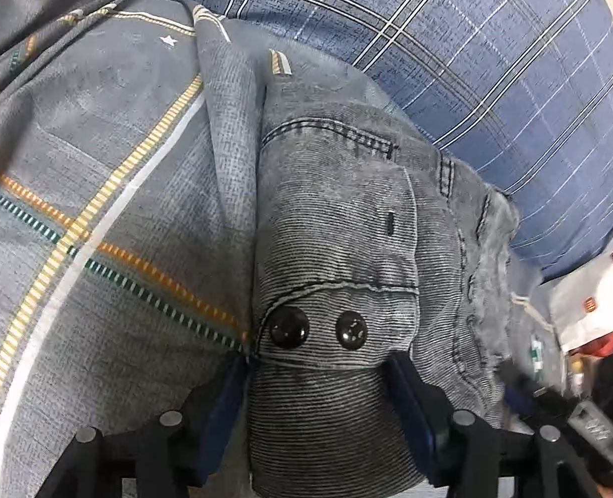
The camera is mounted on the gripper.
Report the point-to-point distance between the grey pants @ (346, 221) and the grey patterned bedsheet @ (71, 191). Report lengths in centimeters. Roughly is fine.
13 cm.
Given the spot at pixel (360, 381) and the grey pants @ (346, 221), return the one farther from the camera.
The grey pants @ (346, 221).
So how far away from us is the grey patterned bedsheet @ (71, 191) in this picture (centimeters)? Roughly is fine.
11 cm.
What depth would a depth sensor at the camera report for the blue plaid quilt @ (470, 42) (centimeters)? Roughly is fine.
26 cm.
the spot at pixel (453, 469) vs the spot at pixel (226, 265), which is further away
The spot at pixel (226, 265).
